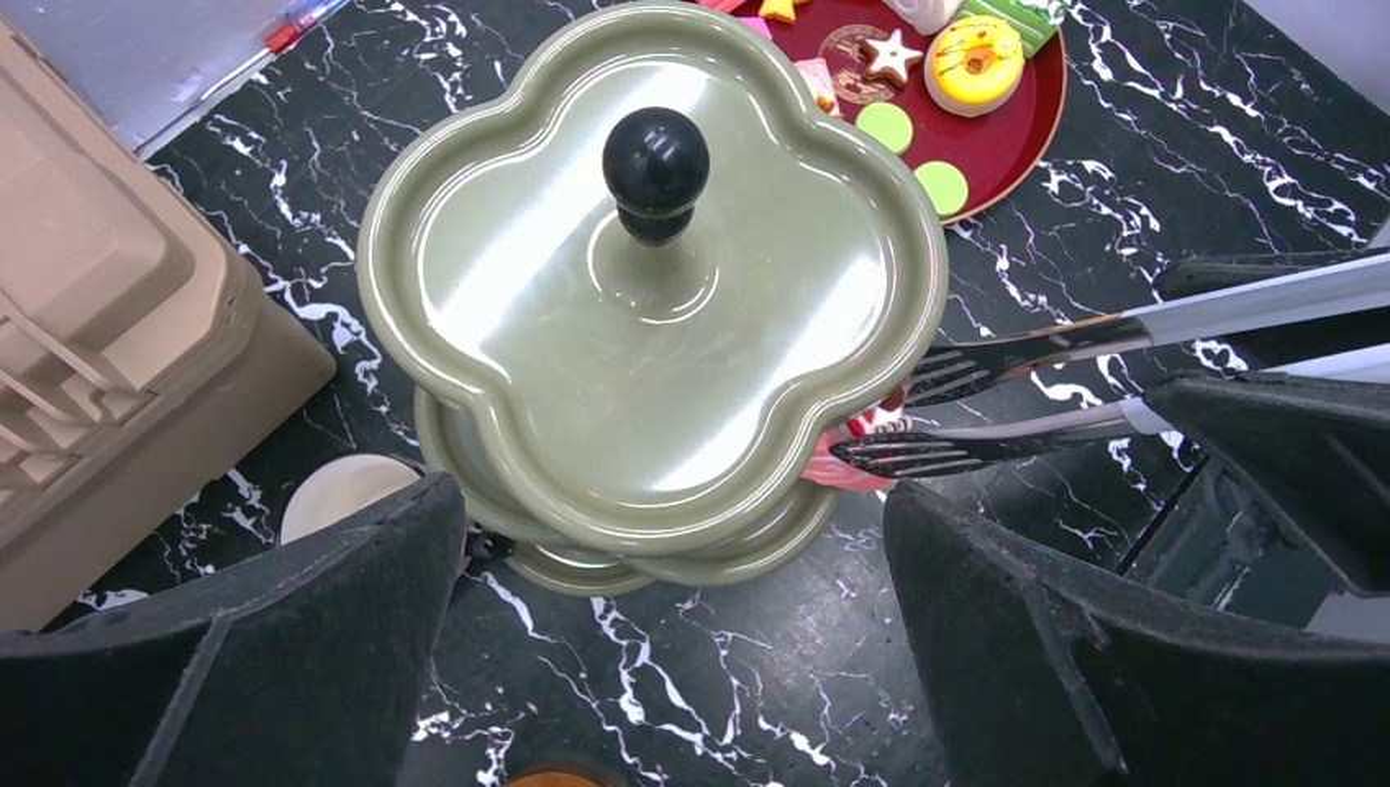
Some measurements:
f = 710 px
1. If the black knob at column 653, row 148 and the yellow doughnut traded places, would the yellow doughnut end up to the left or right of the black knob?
Left.
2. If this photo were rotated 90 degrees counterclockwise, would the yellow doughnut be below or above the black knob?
Above.
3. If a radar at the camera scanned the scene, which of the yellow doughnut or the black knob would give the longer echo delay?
The yellow doughnut.
